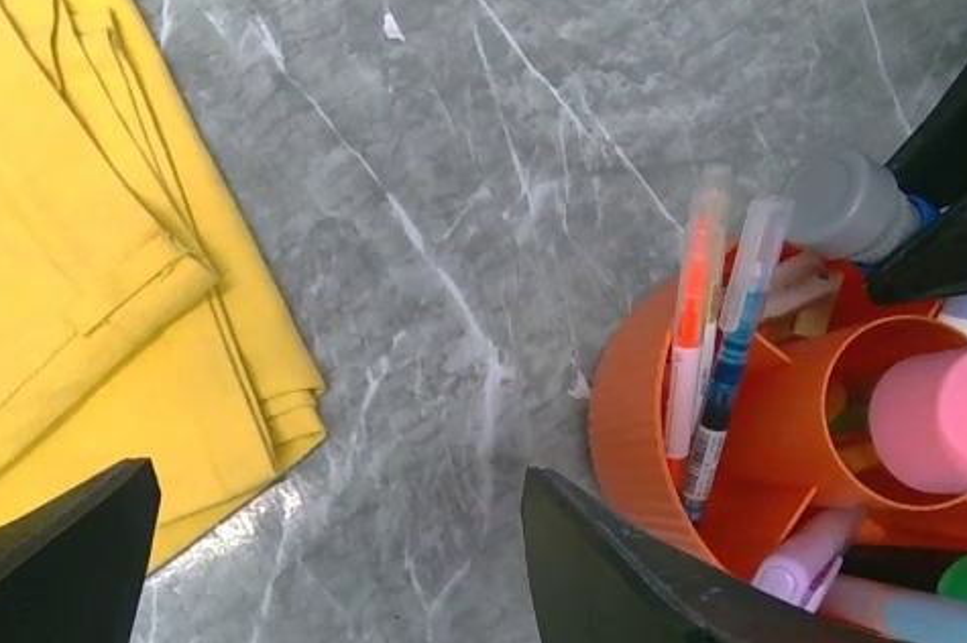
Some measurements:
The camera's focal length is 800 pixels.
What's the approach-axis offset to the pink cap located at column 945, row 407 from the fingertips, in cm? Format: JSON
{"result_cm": 5.4}

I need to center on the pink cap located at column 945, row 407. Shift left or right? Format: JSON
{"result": "right"}

